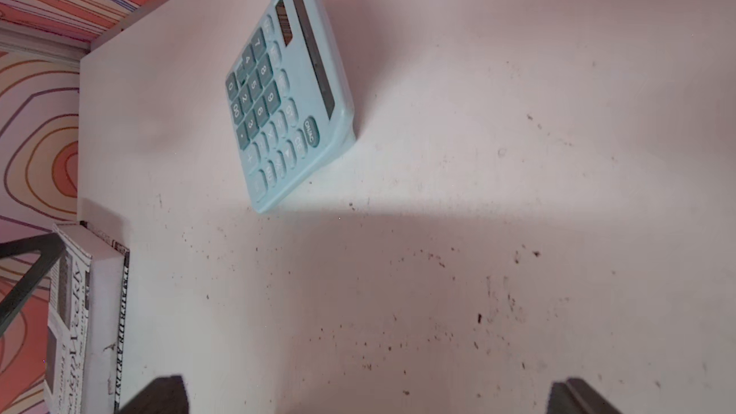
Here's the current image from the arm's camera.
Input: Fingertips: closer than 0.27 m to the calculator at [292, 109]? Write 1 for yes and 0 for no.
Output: 1
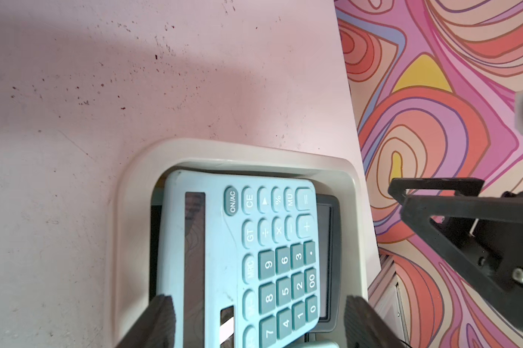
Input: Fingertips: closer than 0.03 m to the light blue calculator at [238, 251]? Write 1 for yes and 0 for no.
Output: 0
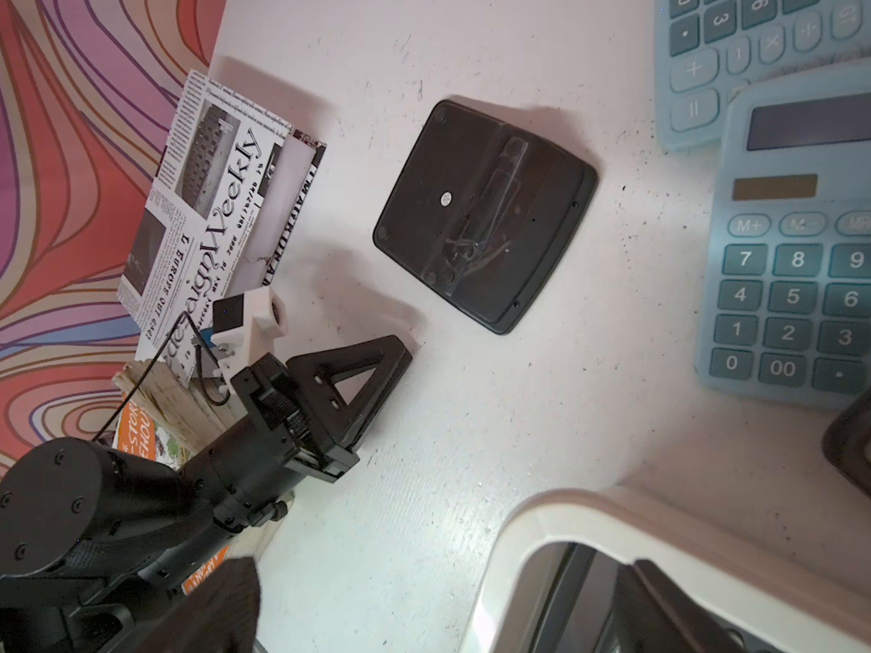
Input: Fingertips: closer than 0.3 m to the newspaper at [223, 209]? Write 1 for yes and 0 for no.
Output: 0
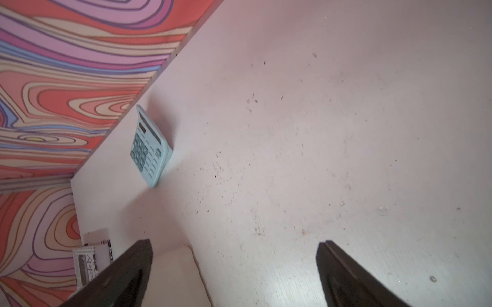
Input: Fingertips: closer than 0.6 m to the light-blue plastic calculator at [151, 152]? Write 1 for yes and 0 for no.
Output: 1
